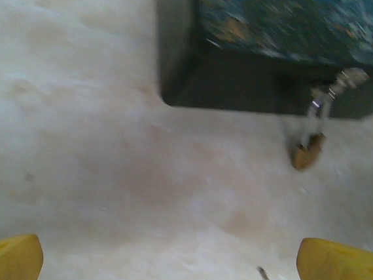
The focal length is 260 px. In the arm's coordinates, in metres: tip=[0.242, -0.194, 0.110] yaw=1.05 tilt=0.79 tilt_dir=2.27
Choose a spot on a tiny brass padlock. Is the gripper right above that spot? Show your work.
Tiny brass padlock: at (306, 152)
Going straight down, the gripper lands at: (125, 238)
Gap right in the picture ≈ 0.150 m
Gap up in the picture ≈ 0.071 m
Picture right, in the arm's axes = (cos(yaw), sin(yaw)) = (cos(1.05), sin(1.05)) = (0.498, 0.867)
Picture up, in the arm's axes = (-sin(yaw), cos(yaw)) = (-0.867, 0.498)
Move = gap right × picture right + gap up × picture up = 0.150 × (0.498, 0.867) + 0.071 × (-0.867, 0.498) = (0.013, 0.165) m
Goal = tip + move = (0.242, -0.194) + (0.013, 0.165) = (0.255, -0.029) m
Distance to move = √(0.013² + 0.165²) = 0.166 m
Lined up (within 0.02 m)? 0.166 ≥ 0.02, so no
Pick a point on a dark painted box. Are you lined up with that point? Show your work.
Dark painted box: at (277, 23)
Going straight down, the gripper lands at: (125, 238)
Gap right in the picture ≈ 0.075 m
Gap up in the picture ≈ 0.132 m
Picture right, in the arm's axes = (cos(yaw), sin(yaw)) = (cos(1.05), sin(1.05)) = (0.498, 0.867)
Picture up, in the arm's axes = (-sin(yaw), cos(yaw)) = (-0.867, 0.498)
Move = gap right × picture right + gap up × picture up = 0.075 × (0.498, 0.867) + 0.132 × (-0.867, 0.498) = (-0.077, 0.131) m
Goal = tip + move = (0.242, -0.194) + (-0.077, 0.131) = (0.165, -0.063) m
Distance to move = √((-0.077)² + 0.131²) = 0.152 m
Lined up (within 0.02 m)? 0.152 ≥ 0.02, so no
